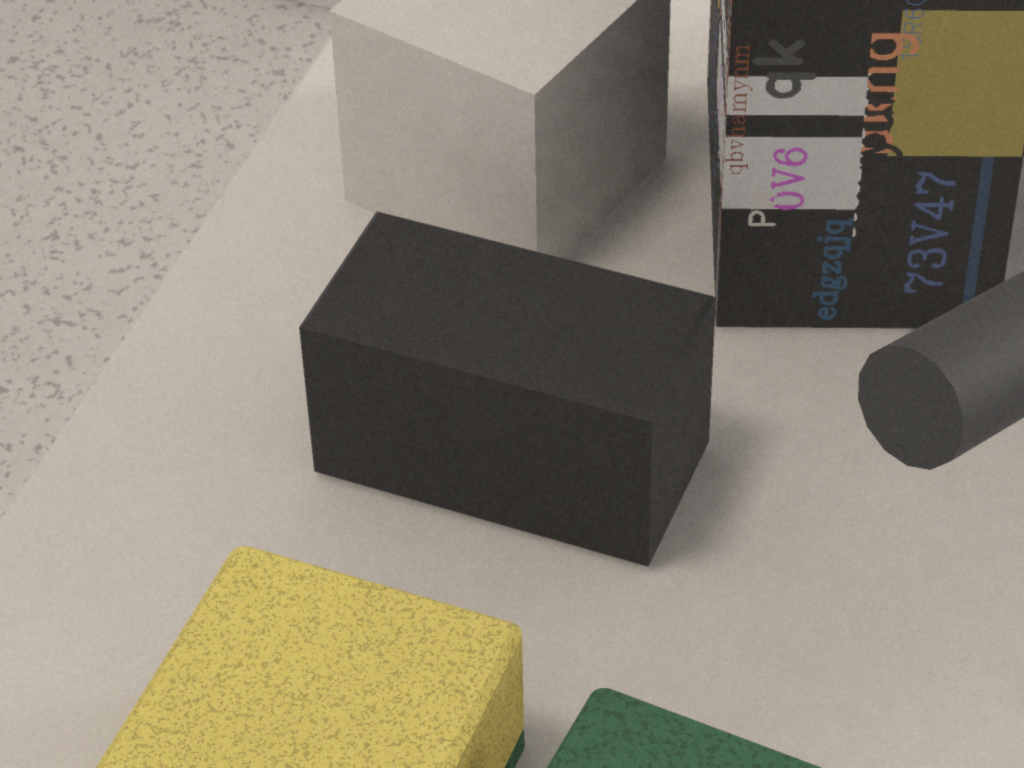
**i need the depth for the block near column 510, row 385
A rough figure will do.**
0.55 m

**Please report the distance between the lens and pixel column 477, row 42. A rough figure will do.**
0.62 m

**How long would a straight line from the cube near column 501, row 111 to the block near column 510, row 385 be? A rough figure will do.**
0.09 m

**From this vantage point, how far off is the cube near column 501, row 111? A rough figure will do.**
0.62 m

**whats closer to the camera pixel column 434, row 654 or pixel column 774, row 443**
Pixel column 434, row 654

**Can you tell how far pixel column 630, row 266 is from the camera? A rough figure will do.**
0.65 m

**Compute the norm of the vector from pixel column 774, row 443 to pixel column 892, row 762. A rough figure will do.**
0.09 m

